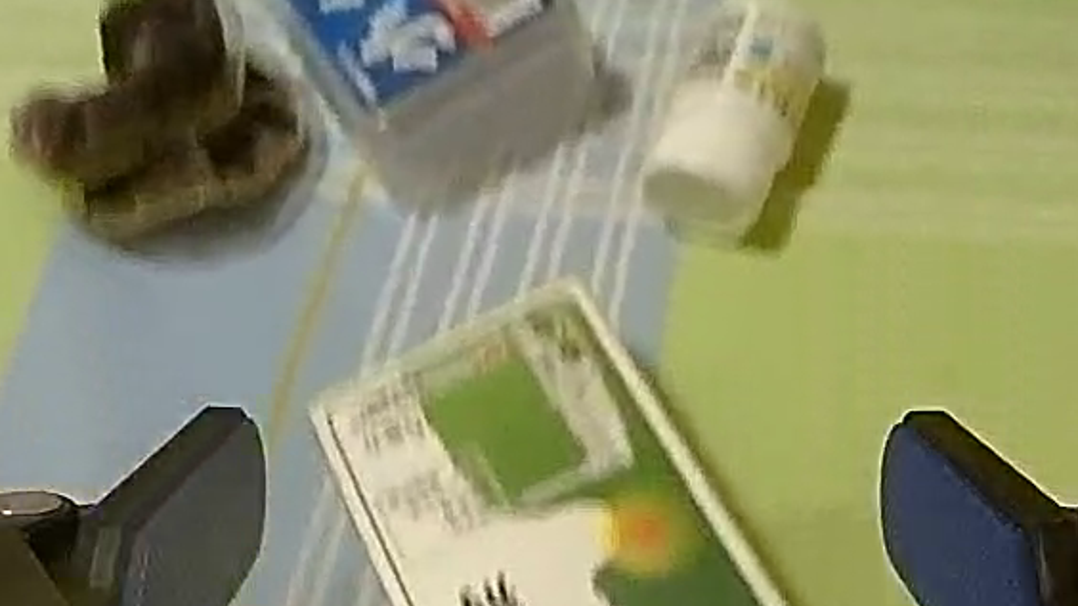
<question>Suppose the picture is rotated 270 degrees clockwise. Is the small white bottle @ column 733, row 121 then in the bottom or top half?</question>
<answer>top</answer>
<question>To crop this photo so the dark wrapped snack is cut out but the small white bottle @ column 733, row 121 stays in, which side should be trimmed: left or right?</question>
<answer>left</answer>
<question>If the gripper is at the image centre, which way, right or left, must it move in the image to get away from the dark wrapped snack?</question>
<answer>right</answer>
